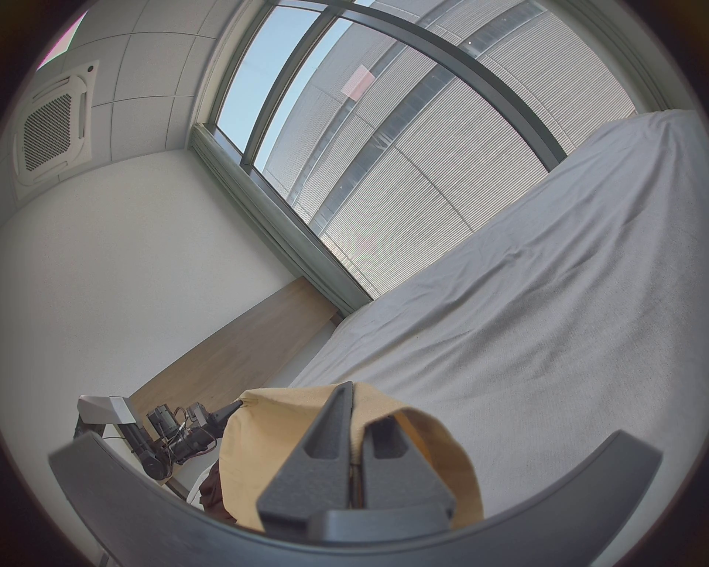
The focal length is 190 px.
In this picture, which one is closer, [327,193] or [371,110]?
[371,110]

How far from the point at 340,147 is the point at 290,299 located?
1.065m

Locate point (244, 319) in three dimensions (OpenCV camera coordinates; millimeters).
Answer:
(-649, 210, 1035)

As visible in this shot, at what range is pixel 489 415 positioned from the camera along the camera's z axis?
0.510ft

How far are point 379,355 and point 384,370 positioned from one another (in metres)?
0.080

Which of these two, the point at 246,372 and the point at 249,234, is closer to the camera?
the point at 246,372

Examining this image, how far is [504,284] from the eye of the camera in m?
0.322

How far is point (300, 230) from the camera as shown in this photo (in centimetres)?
131.0

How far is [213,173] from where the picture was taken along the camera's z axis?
141.7 cm

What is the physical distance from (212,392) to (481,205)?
1672 millimetres

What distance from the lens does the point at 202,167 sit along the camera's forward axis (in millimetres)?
1442

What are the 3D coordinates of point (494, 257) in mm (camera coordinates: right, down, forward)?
(381, -72, 445)

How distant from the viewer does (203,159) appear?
1.386m

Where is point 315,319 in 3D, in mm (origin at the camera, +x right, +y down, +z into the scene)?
(-265, 247, 1314)

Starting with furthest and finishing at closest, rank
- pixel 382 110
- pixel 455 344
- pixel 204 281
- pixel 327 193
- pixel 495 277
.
pixel 327 193, pixel 204 281, pixel 382 110, pixel 495 277, pixel 455 344

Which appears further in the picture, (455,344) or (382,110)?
(382,110)

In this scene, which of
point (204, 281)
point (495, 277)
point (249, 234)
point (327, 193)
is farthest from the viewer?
point (249, 234)

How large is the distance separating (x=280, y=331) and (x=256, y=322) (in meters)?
0.153

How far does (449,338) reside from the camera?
33.8 centimetres

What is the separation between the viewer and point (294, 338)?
114.9 centimetres

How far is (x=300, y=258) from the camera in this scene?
4.470ft

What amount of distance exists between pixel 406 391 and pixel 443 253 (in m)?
0.950

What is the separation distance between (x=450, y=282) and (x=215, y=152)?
6.750 feet
